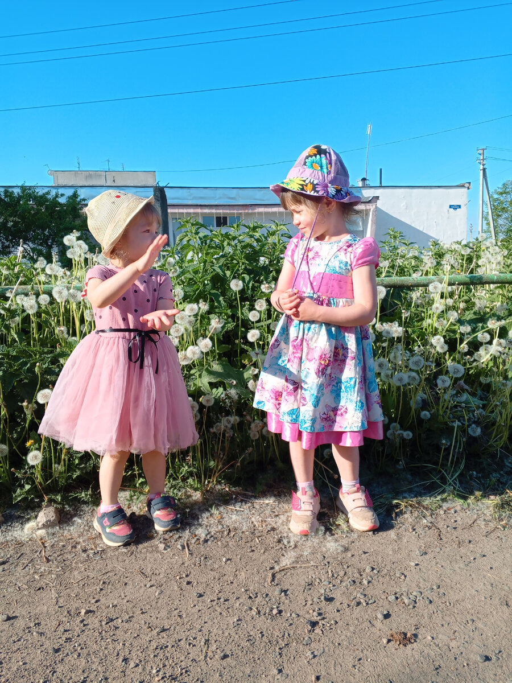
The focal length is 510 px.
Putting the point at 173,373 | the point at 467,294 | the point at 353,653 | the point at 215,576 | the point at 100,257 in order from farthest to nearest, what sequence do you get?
the point at 467,294 > the point at 100,257 > the point at 173,373 > the point at 215,576 > the point at 353,653

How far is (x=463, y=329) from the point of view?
2904 mm

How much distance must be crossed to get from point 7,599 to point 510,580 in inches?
72.0

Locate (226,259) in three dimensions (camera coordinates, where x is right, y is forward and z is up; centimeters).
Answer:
(-16, 282, 45)

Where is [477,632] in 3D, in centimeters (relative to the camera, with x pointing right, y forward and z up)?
(69, 160, -91)

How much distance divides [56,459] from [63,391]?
0.51 meters

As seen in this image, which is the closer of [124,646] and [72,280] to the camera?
[124,646]

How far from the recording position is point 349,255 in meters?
2.17

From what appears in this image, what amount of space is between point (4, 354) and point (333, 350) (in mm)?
1550

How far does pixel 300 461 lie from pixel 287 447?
0.37 metres

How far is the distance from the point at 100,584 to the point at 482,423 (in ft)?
7.01

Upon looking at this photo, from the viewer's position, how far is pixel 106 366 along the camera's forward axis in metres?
2.11

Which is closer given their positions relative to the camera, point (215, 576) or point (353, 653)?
point (353, 653)

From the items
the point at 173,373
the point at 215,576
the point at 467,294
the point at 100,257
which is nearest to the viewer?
the point at 215,576

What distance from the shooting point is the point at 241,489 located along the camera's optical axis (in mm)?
2531

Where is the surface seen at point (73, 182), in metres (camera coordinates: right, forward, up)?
(-11.44, 31.80, 9.91)

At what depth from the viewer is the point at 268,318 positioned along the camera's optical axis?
9.70 ft

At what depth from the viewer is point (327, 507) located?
2393 mm

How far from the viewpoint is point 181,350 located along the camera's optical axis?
8.72 feet

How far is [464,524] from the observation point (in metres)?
2.29

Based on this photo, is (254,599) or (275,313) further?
(275,313)

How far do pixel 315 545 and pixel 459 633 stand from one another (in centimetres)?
67

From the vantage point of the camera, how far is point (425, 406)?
9.36ft
